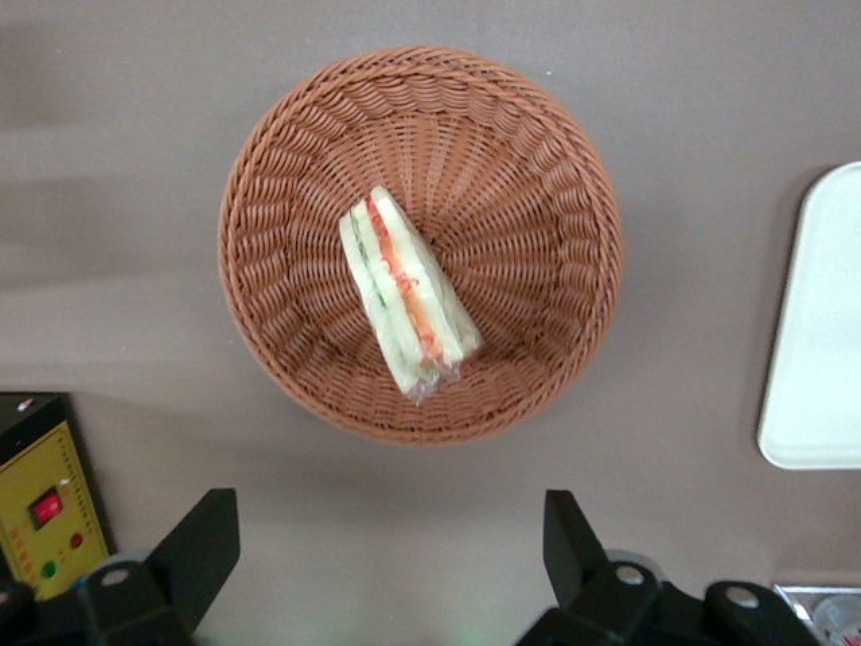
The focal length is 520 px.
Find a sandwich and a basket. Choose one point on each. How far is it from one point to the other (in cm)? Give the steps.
Sandwich: pixel (404, 295), depth ≈ 34.5 cm
Basket: pixel (276, 162), depth ≈ 37.0 cm
Gap across the image ≈ 13.4 cm
Depth gap = 37.0 - 34.5 = 2.5 cm
Straight-line distance = √(gap across the image² + depth gap²) = √(13.4² + 2.5²) = 13.6 cm
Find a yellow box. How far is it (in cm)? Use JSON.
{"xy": [42, 505], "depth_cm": 46.3}
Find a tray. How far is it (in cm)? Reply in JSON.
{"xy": [821, 337], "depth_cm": 43.1}
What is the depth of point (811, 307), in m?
0.422
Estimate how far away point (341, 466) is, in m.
0.511
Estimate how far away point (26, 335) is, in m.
0.479
